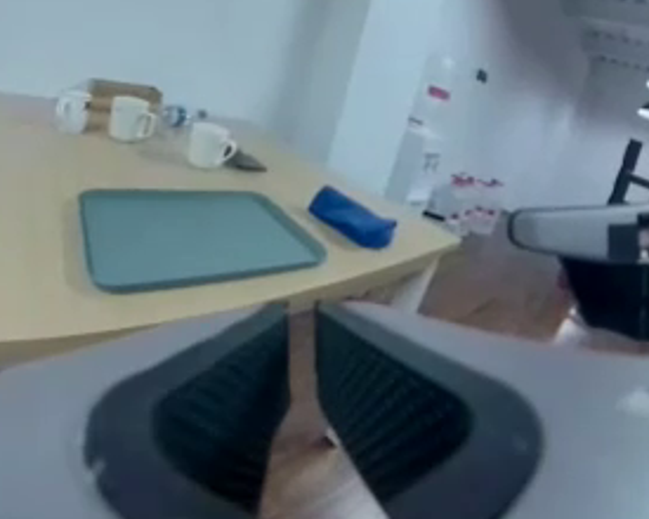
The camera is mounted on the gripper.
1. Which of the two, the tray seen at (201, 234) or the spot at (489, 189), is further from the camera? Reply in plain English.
Of the tray seen at (201, 234) and the spot at (489, 189), the more distant from the viewpoint is the spot at (489, 189).
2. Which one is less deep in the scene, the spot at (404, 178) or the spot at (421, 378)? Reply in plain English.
Comparing the spot at (404, 178) with the spot at (421, 378), the nearer to the camera is the spot at (421, 378).
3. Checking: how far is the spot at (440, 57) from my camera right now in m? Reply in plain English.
The camera is separated from the spot at (440, 57) by 1.99 meters.
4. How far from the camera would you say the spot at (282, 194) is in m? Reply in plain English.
Measured from the camera, the spot at (282, 194) is 0.80 meters away.
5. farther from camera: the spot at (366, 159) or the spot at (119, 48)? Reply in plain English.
Of the spot at (366, 159) and the spot at (119, 48), the camera is farther from the spot at (366, 159).
